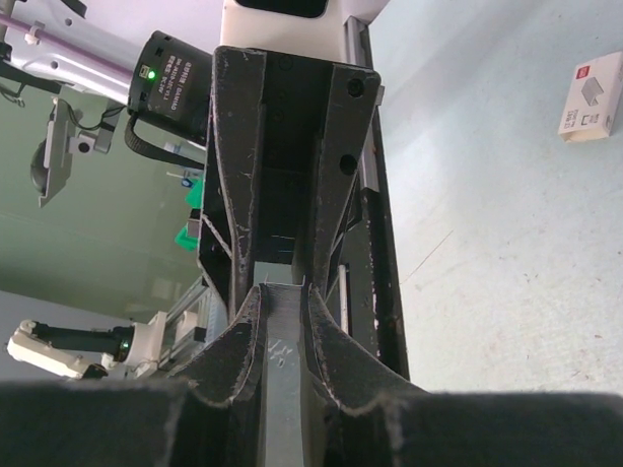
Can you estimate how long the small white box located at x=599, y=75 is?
5.8 cm.
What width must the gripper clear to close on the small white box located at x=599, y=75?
3.1 cm.
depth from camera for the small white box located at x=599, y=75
29.4 cm.
